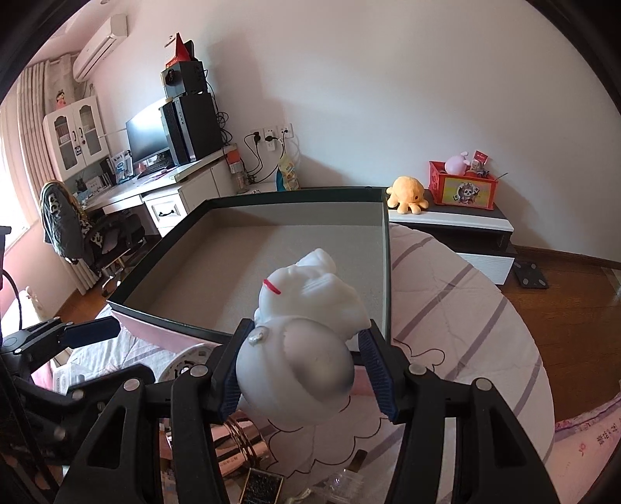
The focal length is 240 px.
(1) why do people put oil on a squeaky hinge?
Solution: oil cuts the friction between the metal parts so they move smoothly and quietly.
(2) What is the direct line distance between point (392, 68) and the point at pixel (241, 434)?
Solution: The distance is about 131.6 centimetres.
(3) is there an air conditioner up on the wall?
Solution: yes, there's a white one mounted high on the left.
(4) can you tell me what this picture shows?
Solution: a black gripper holds a lumpy white object in front of an open box with a dark rim, in a room with a desk, speakers and an orange octopus toy.
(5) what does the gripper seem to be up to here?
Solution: moving a white object into or out of a box
